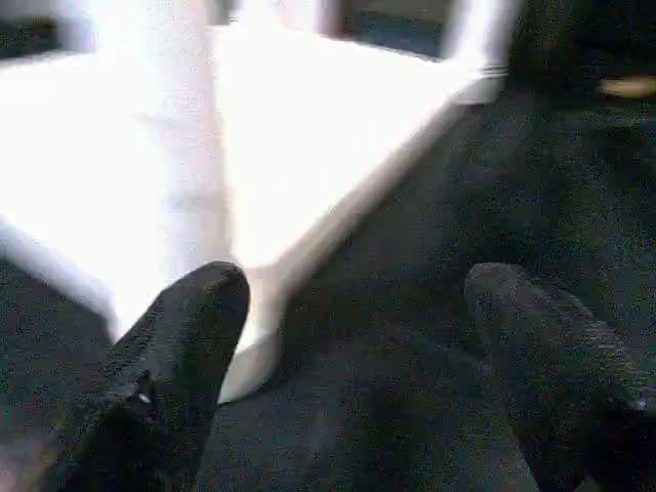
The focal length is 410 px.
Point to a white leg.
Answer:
(165, 123)

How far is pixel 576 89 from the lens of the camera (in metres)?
0.615

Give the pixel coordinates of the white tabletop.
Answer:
(328,133)

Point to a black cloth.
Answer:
(432, 267)

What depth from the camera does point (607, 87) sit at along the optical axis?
23.55 inches
